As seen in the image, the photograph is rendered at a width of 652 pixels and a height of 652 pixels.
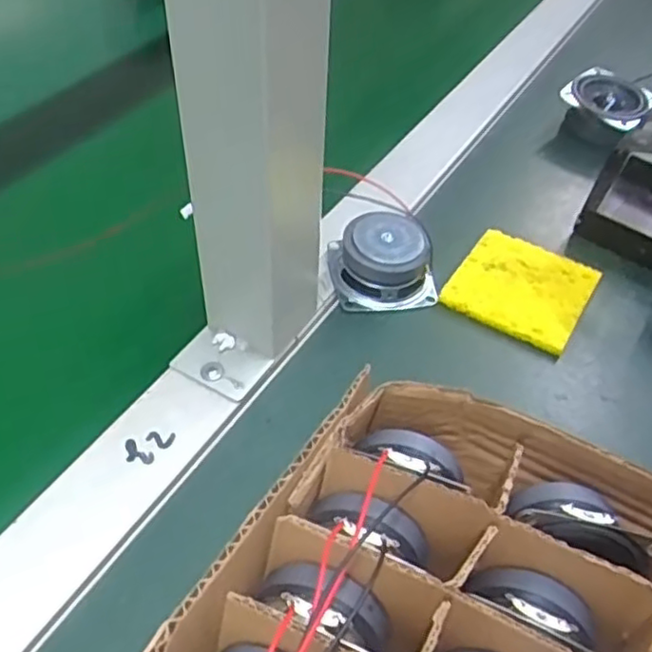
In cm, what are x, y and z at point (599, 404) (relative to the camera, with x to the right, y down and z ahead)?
(12.7, 3.7, 31.8)

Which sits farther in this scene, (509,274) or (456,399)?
(509,274)

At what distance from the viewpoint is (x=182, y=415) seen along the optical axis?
0.980 ft

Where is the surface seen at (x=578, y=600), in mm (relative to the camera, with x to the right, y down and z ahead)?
(79, 85, 212)

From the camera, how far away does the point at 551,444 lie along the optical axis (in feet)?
0.808

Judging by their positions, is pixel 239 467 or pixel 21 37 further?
pixel 21 37

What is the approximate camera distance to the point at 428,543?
229mm

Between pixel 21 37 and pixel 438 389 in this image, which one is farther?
pixel 21 37

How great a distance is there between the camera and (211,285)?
1.019 feet

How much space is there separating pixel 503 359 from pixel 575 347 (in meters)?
0.035

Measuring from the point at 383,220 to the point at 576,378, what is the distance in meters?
0.122

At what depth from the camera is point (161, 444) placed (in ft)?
0.950

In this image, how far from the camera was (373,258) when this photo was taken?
334mm

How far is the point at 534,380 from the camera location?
33.3 centimetres

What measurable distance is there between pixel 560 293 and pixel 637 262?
0.186ft

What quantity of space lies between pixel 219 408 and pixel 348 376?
63 mm

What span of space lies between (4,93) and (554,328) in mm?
463

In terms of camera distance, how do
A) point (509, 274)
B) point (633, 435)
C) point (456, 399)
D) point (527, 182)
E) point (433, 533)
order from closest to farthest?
point (433, 533), point (456, 399), point (633, 435), point (509, 274), point (527, 182)

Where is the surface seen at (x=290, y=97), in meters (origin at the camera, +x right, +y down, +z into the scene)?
(-0.013, -0.083, 0.247)

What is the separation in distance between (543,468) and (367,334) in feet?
0.378

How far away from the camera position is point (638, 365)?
12.95 inches

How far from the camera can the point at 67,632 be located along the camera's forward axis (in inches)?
9.28

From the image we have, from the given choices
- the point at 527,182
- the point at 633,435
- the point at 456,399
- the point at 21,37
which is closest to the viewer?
the point at 456,399
